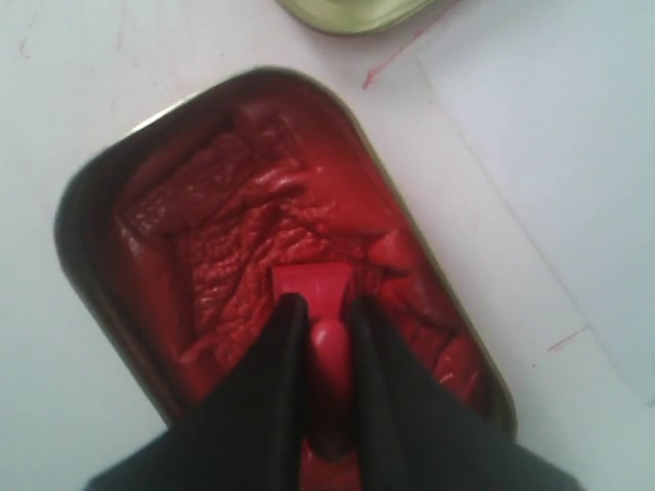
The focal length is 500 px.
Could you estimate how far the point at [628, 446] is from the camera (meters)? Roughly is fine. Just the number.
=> 0.15
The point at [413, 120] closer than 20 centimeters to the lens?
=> yes
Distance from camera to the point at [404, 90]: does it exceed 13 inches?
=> no
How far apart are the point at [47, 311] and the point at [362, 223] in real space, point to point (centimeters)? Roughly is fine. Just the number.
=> 9
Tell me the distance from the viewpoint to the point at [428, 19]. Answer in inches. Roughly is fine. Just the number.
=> 5
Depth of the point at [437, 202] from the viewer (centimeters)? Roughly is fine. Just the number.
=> 14
